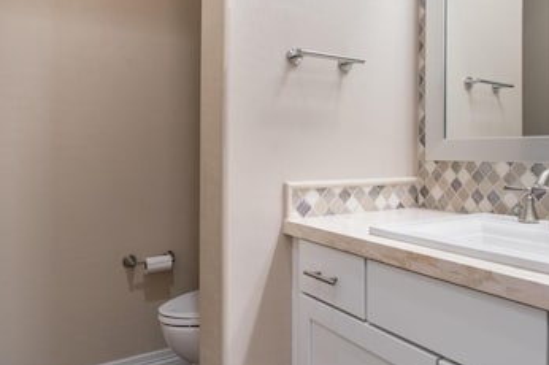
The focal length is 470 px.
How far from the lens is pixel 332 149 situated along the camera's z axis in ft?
4.90

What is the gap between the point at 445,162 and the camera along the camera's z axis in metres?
1.56

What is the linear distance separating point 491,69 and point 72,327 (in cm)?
192

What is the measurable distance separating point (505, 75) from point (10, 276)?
1.95 metres

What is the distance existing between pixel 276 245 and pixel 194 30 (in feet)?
4.20

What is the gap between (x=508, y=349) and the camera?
767mm

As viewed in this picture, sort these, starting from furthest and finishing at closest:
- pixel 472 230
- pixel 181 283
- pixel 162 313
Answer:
pixel 181 283 → pixel 162 313 → pixel 472 230

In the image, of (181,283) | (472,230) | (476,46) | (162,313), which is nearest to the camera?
(472,230)

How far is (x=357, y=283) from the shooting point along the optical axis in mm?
1141

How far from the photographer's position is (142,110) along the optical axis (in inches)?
86.6

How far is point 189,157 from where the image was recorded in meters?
2.30

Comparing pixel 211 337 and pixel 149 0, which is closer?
pixel 211 337

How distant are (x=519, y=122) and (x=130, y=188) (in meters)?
1.63

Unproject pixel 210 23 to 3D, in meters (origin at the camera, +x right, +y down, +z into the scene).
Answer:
(-0.18, -0.46, 1.40)

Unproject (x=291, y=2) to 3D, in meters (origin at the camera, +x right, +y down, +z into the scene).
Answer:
(0.05, -0.54, 1.39)

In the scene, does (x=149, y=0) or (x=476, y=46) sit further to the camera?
(x=149, y=0)

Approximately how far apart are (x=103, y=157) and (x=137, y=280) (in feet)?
1.82

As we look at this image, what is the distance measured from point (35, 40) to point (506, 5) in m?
1.76

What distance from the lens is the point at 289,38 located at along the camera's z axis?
4.58 ft

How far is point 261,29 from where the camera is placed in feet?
4.42

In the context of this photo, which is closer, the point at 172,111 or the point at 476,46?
the point at 476,46

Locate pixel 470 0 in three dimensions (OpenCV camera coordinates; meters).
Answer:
(0.65, -0.61, 1.44)

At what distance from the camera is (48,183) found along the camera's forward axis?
6.78ft
